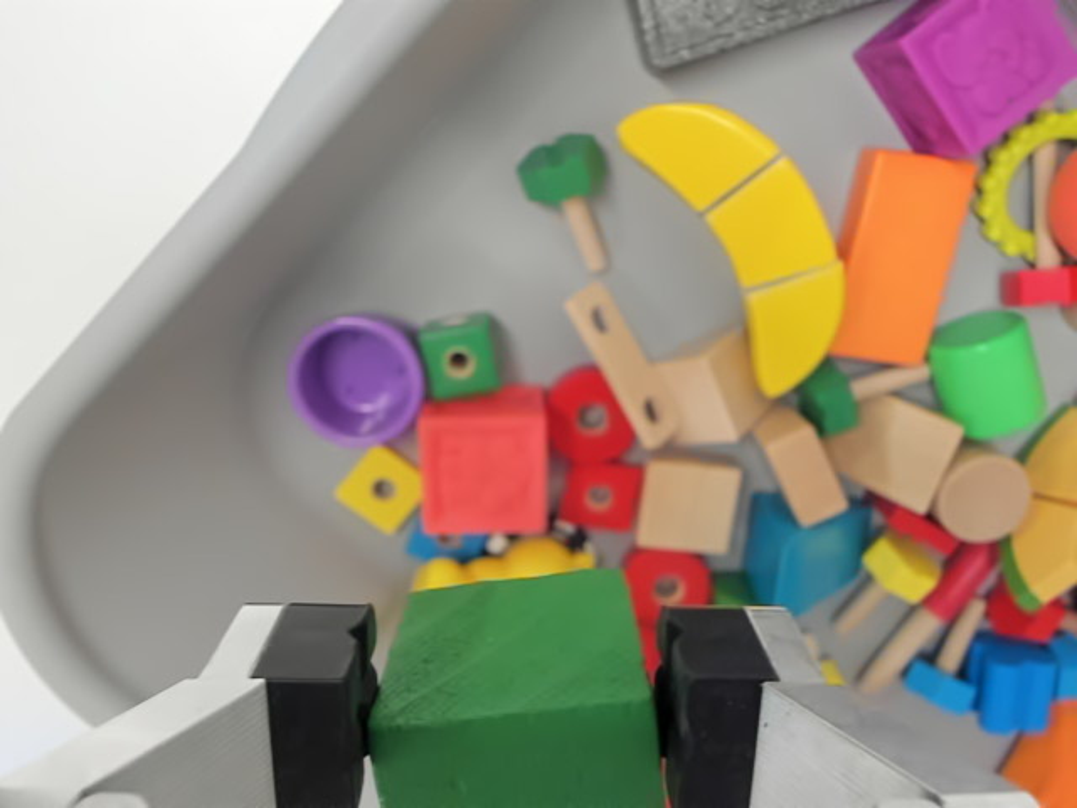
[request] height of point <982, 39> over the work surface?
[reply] Roughly 2.0 inches
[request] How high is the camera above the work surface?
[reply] Roughly 15.7 inches
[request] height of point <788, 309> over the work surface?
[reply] Roughly 1.1 inches
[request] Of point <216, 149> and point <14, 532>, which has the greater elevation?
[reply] Point <14, 532>
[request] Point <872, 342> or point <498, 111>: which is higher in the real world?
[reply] Point <872, 342>
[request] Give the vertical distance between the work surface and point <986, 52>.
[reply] Roughly 2.0 inches
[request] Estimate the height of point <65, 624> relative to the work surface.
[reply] Roughly 4.1 inches
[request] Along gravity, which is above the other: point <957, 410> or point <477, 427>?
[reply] Point <477, 427>
